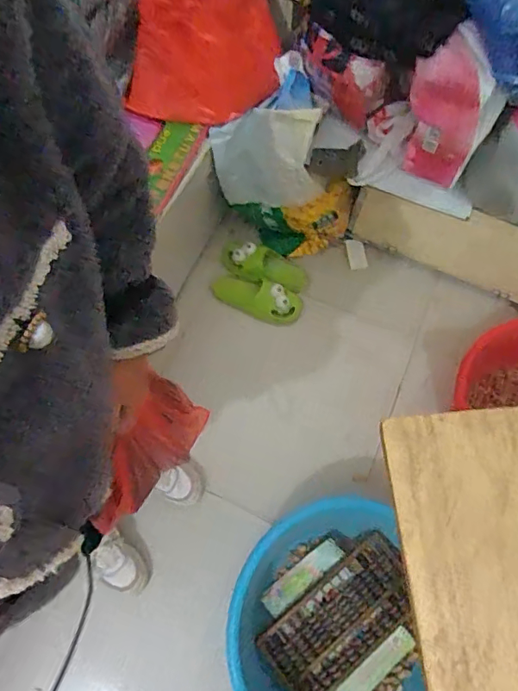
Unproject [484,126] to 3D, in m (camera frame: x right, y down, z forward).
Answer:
(0.453, -0.440, 0.939)

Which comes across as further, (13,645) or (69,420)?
(13,645)

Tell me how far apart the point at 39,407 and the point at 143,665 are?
1.131 m

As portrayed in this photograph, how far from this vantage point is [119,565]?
1.047 metres

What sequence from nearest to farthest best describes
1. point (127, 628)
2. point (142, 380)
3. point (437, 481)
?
point (142, 380) < point (437, 481) < point (127, 628)

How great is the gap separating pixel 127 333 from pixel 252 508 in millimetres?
807

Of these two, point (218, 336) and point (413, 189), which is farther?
point (218, 336)

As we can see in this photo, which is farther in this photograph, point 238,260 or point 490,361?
point 238,260

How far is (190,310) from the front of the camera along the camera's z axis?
53.00 inches

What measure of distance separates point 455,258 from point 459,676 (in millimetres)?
978

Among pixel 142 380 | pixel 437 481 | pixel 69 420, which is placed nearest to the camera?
pixel 69 420

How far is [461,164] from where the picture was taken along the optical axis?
0.995m

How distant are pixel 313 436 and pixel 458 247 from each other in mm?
623

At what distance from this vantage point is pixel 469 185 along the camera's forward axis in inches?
41.64

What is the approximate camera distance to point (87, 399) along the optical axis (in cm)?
27.8

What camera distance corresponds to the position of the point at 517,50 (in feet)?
2.690

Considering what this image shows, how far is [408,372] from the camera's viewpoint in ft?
4.126

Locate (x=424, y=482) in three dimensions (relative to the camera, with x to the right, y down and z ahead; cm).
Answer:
(23.6, 19.4, 68.8)

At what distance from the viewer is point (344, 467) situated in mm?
1187

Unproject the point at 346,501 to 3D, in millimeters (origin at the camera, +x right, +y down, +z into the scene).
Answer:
(193, 344, 1072)

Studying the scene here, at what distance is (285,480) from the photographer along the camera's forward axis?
1.180 meters

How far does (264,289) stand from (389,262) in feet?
1.214

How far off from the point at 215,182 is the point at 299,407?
61.5 cm
